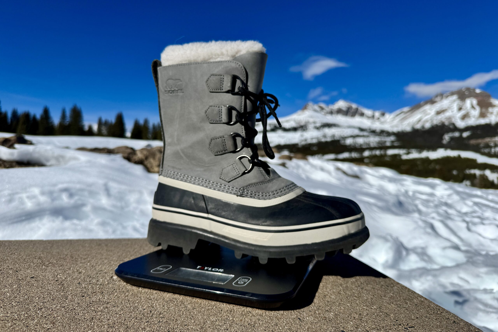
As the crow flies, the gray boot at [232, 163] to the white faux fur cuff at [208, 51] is 15.8 centimeters.
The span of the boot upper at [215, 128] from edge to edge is 13.5 centimeters.
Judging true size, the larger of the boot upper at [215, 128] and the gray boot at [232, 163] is the gray boot.
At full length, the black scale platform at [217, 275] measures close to 22.3 centimeters.
